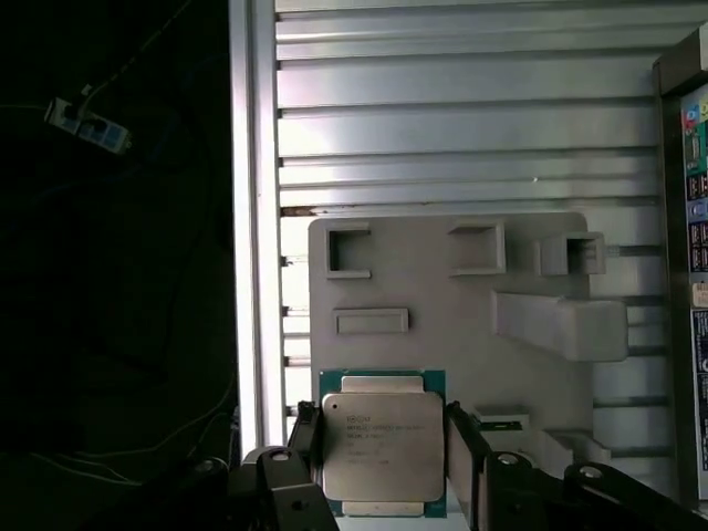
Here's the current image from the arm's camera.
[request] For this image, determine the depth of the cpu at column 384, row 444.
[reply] 14.9cm
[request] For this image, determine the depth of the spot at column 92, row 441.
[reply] 119.0cm
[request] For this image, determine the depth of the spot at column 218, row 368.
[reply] 117.7cm
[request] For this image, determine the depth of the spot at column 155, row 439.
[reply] 118.2cm
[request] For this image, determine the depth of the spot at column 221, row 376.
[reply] 117.7cm
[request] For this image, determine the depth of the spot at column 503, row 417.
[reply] 31.5cm
